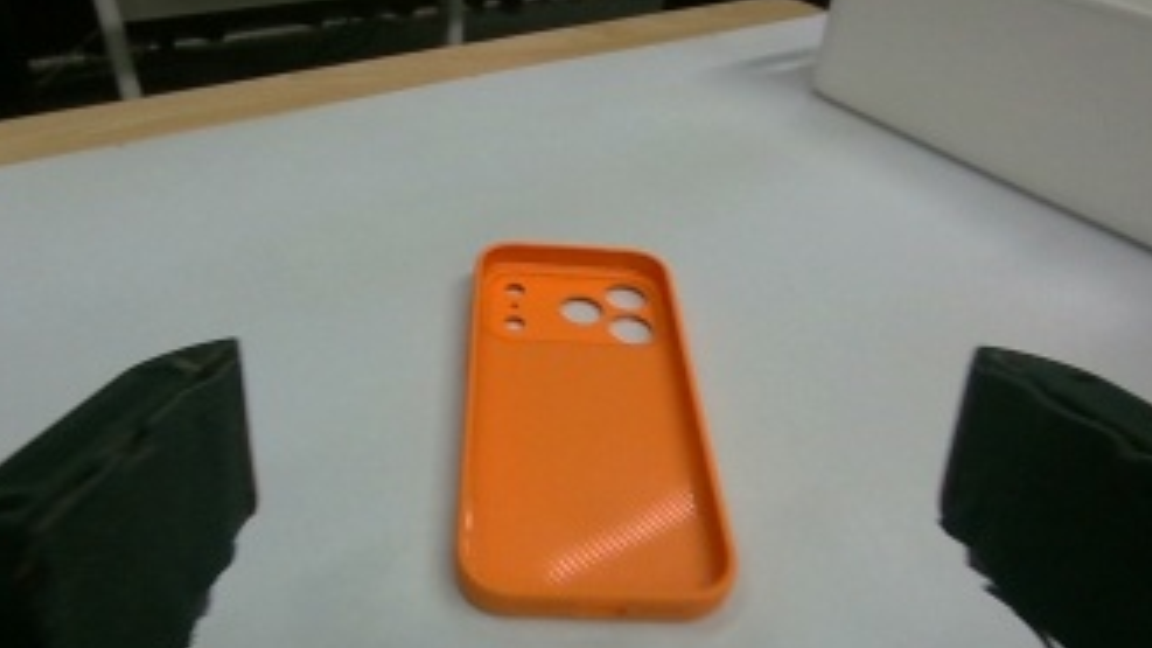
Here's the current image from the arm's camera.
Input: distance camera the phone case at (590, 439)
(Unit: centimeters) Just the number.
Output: 24.4
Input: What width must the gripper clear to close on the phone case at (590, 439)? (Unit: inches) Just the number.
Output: 3.1
